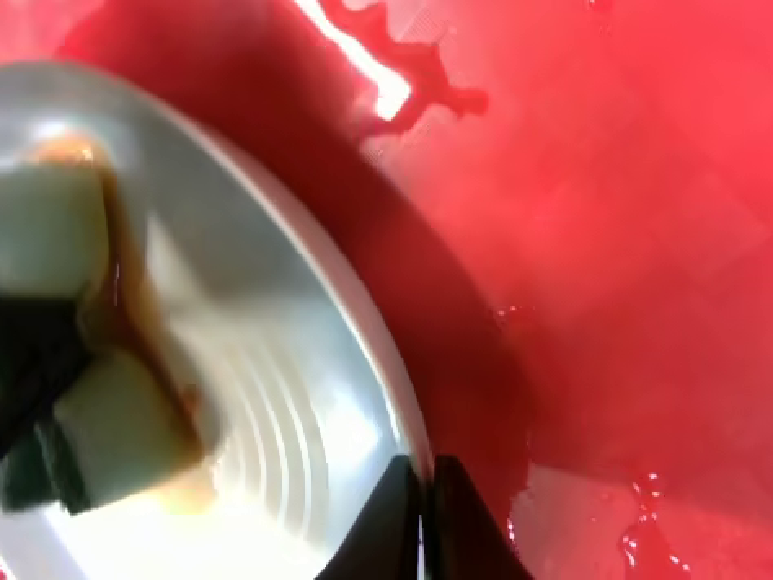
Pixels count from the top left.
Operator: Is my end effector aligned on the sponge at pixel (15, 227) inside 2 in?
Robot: no
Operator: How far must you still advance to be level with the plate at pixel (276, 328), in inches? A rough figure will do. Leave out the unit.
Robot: 1
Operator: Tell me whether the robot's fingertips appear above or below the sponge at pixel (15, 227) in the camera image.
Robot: below
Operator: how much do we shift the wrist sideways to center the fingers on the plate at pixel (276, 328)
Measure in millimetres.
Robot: 31 left
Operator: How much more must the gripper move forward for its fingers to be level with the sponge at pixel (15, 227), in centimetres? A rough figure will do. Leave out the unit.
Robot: 4
